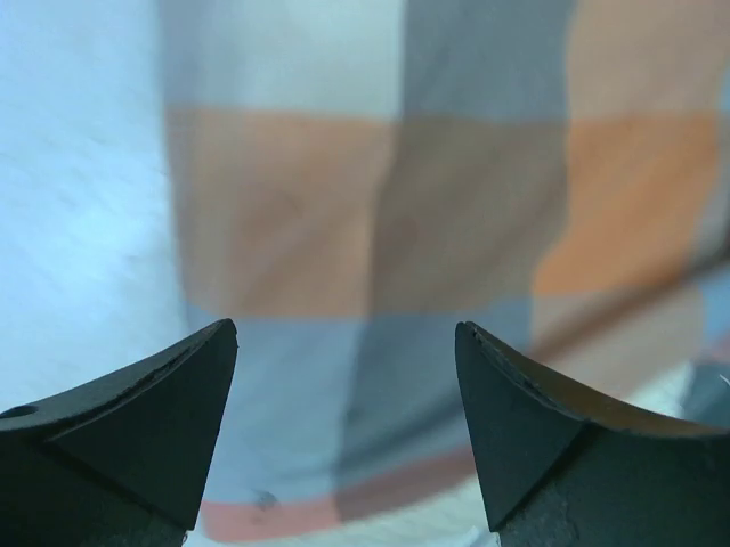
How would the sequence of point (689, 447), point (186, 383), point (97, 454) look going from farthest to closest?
point (186, 383), point (97, 454), point (689, 447)

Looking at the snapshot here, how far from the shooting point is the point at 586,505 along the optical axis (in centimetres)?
6.5

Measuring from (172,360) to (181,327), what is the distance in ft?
0.424

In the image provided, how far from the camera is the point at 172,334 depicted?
224 mm

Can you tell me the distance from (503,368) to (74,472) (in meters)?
0.083

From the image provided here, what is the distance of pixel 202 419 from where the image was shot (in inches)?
4.63

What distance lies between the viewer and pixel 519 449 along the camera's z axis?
0.089m

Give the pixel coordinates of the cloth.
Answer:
(456, 205)

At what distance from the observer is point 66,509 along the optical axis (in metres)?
0.066

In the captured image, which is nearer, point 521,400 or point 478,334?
point 521,400

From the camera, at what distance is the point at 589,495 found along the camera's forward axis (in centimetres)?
6.3

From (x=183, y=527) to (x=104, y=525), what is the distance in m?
0.035

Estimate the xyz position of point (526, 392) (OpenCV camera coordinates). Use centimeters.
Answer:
(3.2, 2.2, 8.7)

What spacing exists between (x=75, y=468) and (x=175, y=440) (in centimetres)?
3.5

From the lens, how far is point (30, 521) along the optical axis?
61 millimetres

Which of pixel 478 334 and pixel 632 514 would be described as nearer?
pixel 632 514

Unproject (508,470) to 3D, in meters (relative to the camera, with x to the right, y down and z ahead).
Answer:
(0.031, 0.041, 0.096)

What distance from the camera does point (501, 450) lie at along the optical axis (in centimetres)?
10.1
